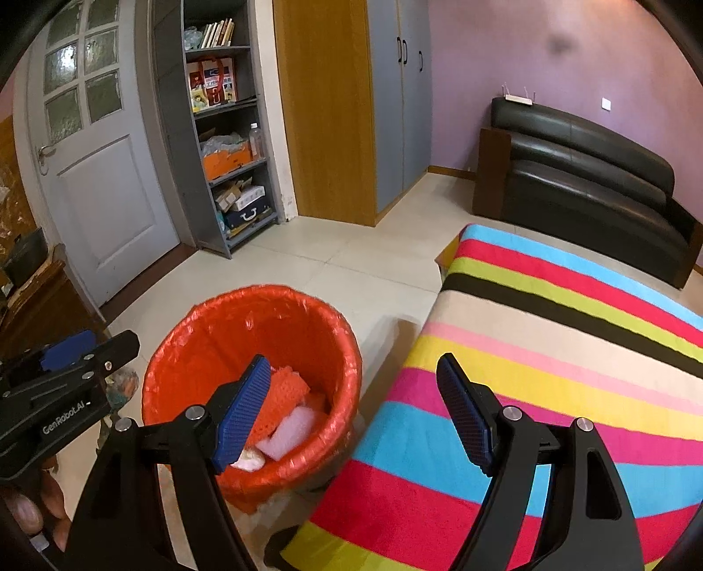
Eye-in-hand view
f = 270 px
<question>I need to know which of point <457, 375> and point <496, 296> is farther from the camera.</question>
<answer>point <496, 296></answer>
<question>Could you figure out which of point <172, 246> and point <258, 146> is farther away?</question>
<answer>point <172, 246></answer>
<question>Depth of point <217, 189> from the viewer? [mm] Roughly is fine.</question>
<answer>1128 mm</answer>
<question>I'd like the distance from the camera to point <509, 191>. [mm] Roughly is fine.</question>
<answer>1278 mm</answer>
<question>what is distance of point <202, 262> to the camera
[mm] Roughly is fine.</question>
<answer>1260 mm</answer>
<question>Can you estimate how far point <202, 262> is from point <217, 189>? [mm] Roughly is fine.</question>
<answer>389 mm</answer>
